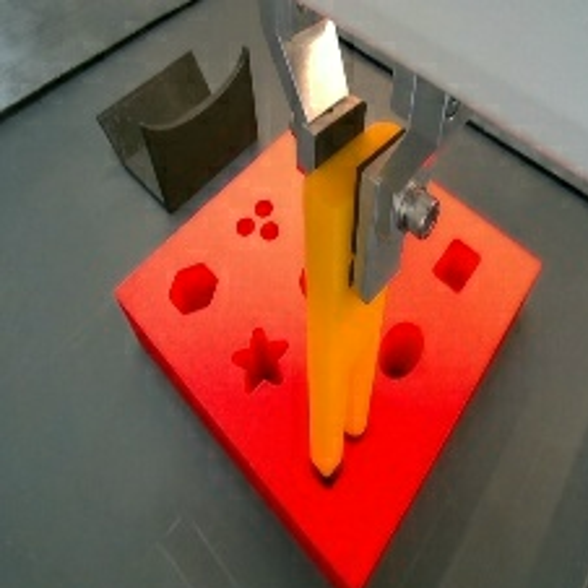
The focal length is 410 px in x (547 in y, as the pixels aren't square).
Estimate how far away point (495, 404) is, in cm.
31.3
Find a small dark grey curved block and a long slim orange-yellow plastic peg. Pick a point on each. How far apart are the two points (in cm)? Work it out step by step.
Small dark grey curved block: pixel (173, 136), depth ≈ 35.8 cm
Long slim orange-yellow plastic peg: pixel (344, 331), depth ≈ 16.1 cm
Difference across the image ≈ 19.3 cm
Depth difference = 35.8 − 16.1 = 19.7 cm
Distance = √(difference across the image² + depth difference²) = √(19.3² + 19.7²) = 27.6 cm
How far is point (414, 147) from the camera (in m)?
0.112
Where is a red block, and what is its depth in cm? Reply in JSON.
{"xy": [219, 305], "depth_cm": 28.9}
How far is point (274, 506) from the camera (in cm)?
25.8
